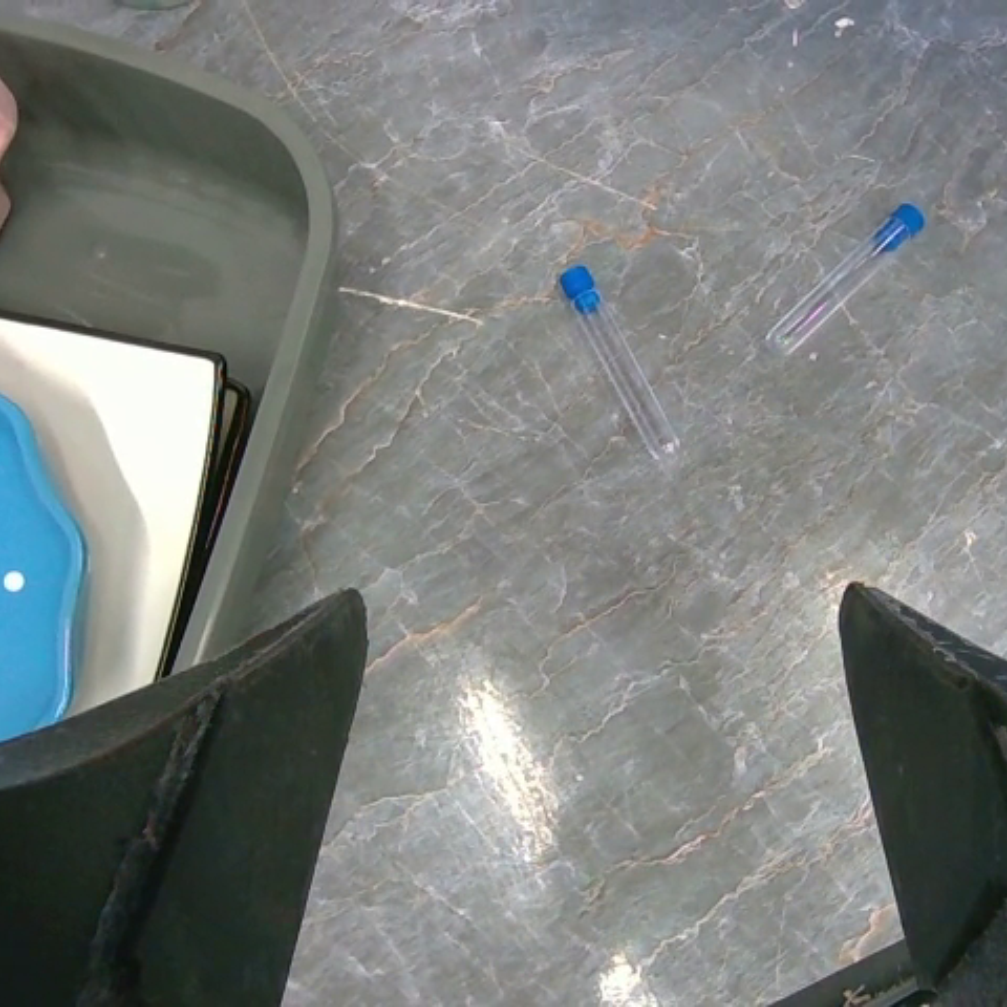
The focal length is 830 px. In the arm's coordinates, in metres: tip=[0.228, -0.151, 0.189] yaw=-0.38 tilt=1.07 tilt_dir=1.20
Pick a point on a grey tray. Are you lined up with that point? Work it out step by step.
Grey tray: pixel (275, 252)
Spot straight below the gripper: (617, 640)
Gap right in the picture ≈ -0.143 m
Gap up in the picture ≈ 0.162 m
Picture right, in the arm's axes = (cos(yaw), sin(yaw)) = (cos(-0.38), sin(-0.38)) = (0.929, -0.371)
Picture up, in the arm's axes = (-sin(yaw), cos(yaw)) = (0.371, 0.929)
Move = gap right × picture right + gap up × picture up = -0.143 × (0.929, -0.371) + 0.162 × (0.371, 0.929) = (-0.073, 0.204) m
Target = tip + move = (0.228, -0.151) + (-0.073, 0.204) = (0.155, 0.053) m
Length of the move = √((-0.073)² + 0.204²) = 0.217 m
Lined up (within 0.02 m)? 0.217 ≥ 0.02, so no
